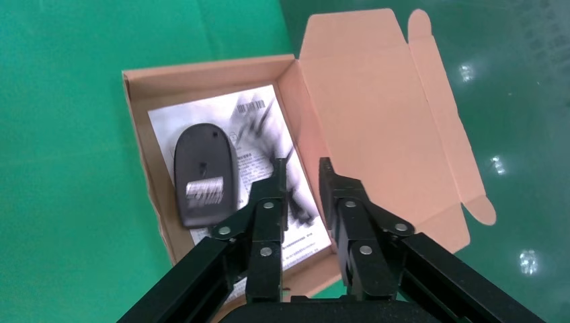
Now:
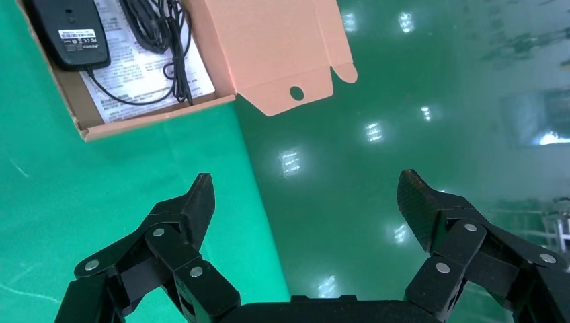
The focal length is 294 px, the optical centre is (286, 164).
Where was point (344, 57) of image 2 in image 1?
[475, 189]
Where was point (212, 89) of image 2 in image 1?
[328, 243]
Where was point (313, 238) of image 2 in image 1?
out of view
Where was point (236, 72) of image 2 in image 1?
hidden
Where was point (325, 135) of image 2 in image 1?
hidden
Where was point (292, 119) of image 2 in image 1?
hidden
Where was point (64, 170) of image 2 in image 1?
out of view
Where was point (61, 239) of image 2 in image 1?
out of view
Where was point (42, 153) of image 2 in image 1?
out of view
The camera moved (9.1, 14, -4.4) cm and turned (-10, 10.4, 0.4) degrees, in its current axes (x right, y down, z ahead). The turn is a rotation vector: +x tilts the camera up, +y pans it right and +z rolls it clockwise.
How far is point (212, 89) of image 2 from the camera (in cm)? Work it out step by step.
Same point in image 1: (328, 243)
Lens distortion: small
Without the rotation = (328, 243) rotated by (10, -10.4, -0.4) degrees = (274, 189)
Disparity in y = 189 - 89 = 100 px
Pixels from centre = 189 - 164 = 25 px
Depth = (focal length * move down - pixels from centre * move ahead) / disparity = (294 * 14 - 25 * (-4.4)) / 100 = (4116 - (-110)) / 100 = 4226 / 100 = 42.3 cm
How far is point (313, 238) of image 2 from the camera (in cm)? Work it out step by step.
Same point in image 1: out of view, so can't triangulate
Depth by eye ≈ 51.2 cm
